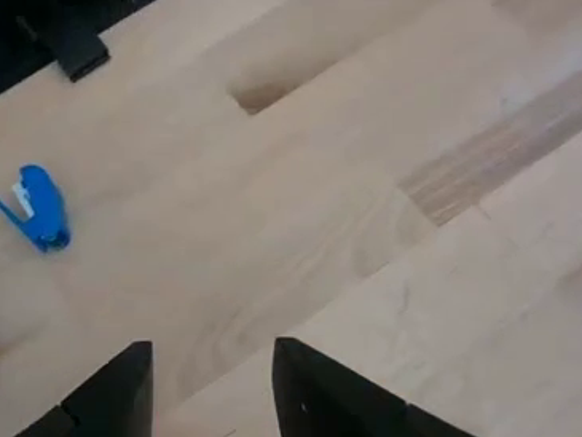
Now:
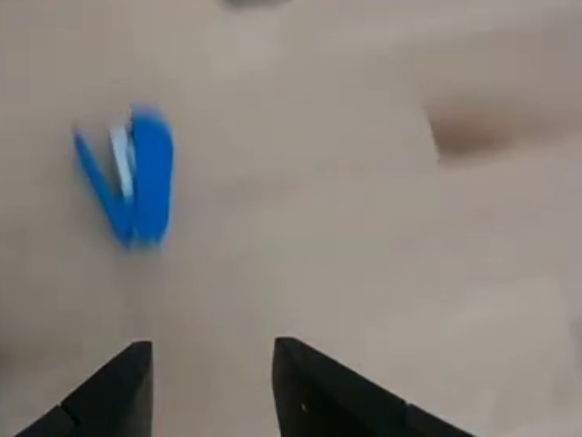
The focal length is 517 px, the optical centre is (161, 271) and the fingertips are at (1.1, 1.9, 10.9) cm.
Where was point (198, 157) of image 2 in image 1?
[80, 181]
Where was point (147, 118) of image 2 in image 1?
[29, 168]
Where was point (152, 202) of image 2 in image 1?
[47, 216]
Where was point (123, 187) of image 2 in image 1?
[26, 214]
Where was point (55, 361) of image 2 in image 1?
[23, 346]
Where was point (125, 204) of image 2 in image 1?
[30, 224]
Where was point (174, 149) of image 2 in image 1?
[53, 180]
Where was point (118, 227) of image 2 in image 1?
[36, 242]
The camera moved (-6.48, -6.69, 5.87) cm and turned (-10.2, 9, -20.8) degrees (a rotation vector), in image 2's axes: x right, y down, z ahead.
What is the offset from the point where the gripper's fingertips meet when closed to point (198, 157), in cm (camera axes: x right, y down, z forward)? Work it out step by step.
Same point in image 1: (80, 181)
Lens distortion: small
With the camera's turn undone = (80, 181) rotated by (10.2, -9, 20.8) degrees = (48, 38)
Disparity in x = 48 - 198 = -150 px
Pixels from centre = 48 - 161 = -113 px
Depth = (focal length * move right - pixels from centre * move ahead) / disparity = (517 * (-6.48) - (-113) * 5.87) / (-150) = (-3350.16 - (-663.31)) / (-150) = -2686.85 / (-150) = 17.9 cm
Right of the camera = (x - centre x) * depth / focal length = (198 - 161) * 17.9 / 517 = 1.3 cm
Down from the camera = (y - centre y) * depth / focal length = (157 - 271) * 17.9 / 517 = -3.9 cm
From the fingertips = (right, down, depth) - fingertips = (1.3, -3.9, 17.9) - (1.1, 1.9, 10.9) = (0.2, -5.8, 7.0) cm
Between the fingers? no
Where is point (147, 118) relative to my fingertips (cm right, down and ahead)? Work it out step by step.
Same point in image 1: (29, 168)
Lens distortion: small
With the camera's turn undone = (29, 168) rotated by (10.2, -9, 20.8) degrees = (-2, 0)
Disparity in x = -2 - 147 = -149 px
Pixels from centre = -2 - 161 = -163 px
Depth = (focal length * move right - pixels from centre * move ahead) / disparity = (517 * (-6.48) - (-163) * 5.87) / (-149) = (-3350.16 - (-956.81)) / (-149) = -2393.35 / (-149) = 16.1 cm
Right of the camera = (x - centre x) * depth / focal length = (147 - 161) * 16.1 / 517 = -0.4 cm
Down from the camera = (y - centre y) * depth / focal length = (118 - 271) * 16.1 / 517 = -4.8 cm
From the fingertips = (right, down, depth) - fingertips = (-0.4, -4.8, 16.1) - (1.1, 1.9, 10.9) = (-1.5, -6.7, 5.2) cm
Between the fingers? no
